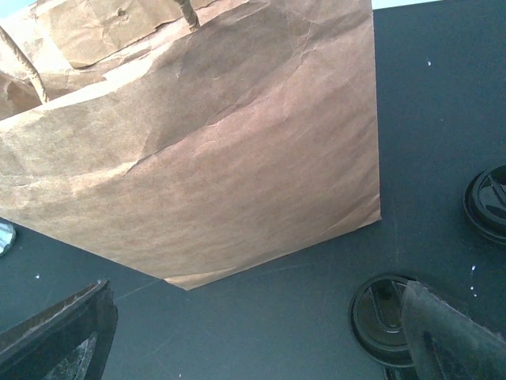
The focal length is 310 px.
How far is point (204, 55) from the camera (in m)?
0.132
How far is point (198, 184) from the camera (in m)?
0.196
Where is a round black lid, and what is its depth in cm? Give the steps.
Pixel: (485, 191)
Opposite edges: (484, 171), (484, 236)
Span in the image = 236 - 171 = 65 px
Actual span ≈ 6.5 cm
Depth = focal length * actual span / span in the image = 310 * 6.5 / 65 = 31.0 cm
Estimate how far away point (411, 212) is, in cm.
35.7
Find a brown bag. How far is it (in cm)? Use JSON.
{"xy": [218, 154], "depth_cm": 18.2}
